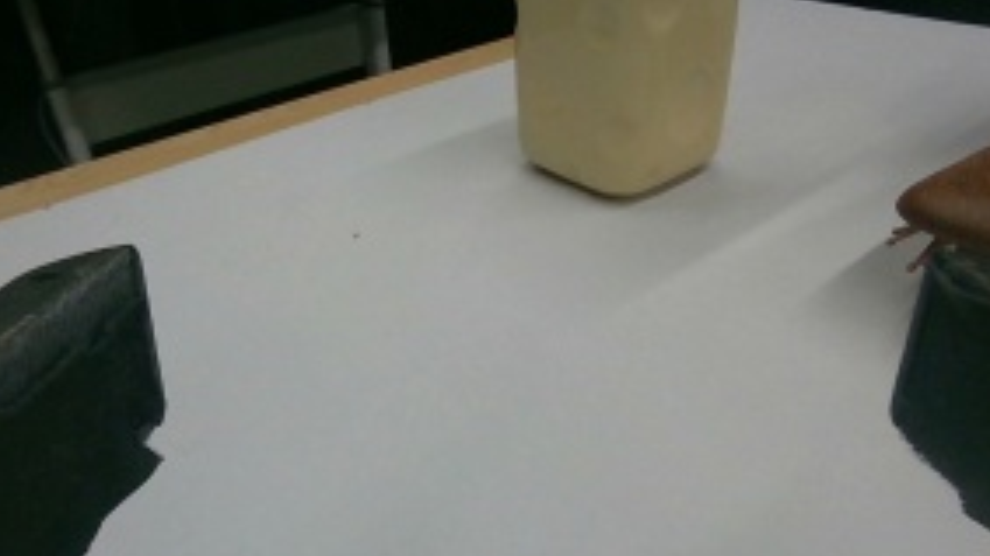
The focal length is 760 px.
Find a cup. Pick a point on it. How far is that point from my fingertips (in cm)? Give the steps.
Where the fingertips would meet: pixel (509, 271), depth ≈ 10.8 cm
Cup: pixel (631, 50), depth ≈ 31.3 cm
Forward = object depth - fingertip depth = 31.3 - 10.8 = 20.5 cm
Right of the fingertips ≈ 5.9 cm
Down from the fingertips ≈ -10.0 cm
Distance = √(forward² + right² + down²) = √(20.5² + 5.9² + (-10.0)²) = 23.6 cm
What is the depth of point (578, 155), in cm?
35.5
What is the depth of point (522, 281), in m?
0.311
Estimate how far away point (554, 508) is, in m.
0.213
